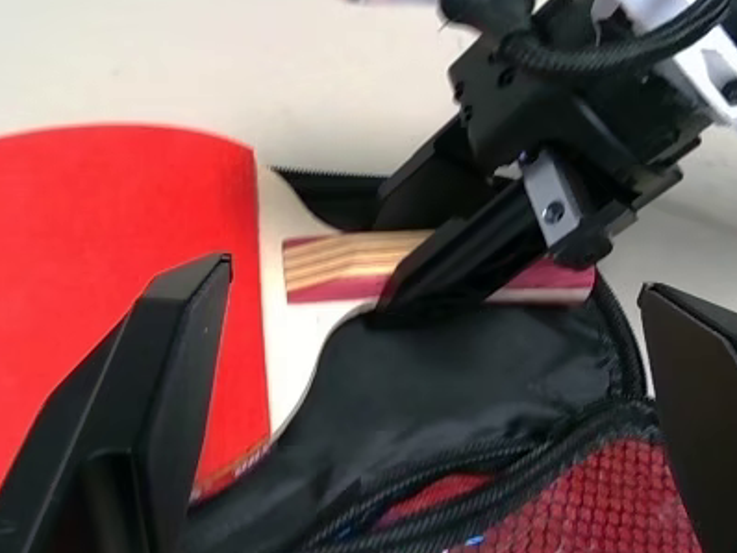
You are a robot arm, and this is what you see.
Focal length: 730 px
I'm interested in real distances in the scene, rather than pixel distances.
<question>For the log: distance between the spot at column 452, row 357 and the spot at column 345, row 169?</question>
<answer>0.10 meters</answer>
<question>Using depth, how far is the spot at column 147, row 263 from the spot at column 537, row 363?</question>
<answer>0.14 meters</answer>
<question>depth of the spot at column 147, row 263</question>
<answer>0.26 meters</answer>
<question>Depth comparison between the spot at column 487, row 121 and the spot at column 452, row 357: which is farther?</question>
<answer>the spot at column 452, row 357</answer>
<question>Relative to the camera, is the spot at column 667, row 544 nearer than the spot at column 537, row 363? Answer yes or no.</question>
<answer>yes</answer>
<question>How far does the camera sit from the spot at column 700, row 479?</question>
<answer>0.10 meters</answer>
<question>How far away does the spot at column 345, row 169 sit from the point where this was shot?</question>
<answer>0.31 meters</answer>
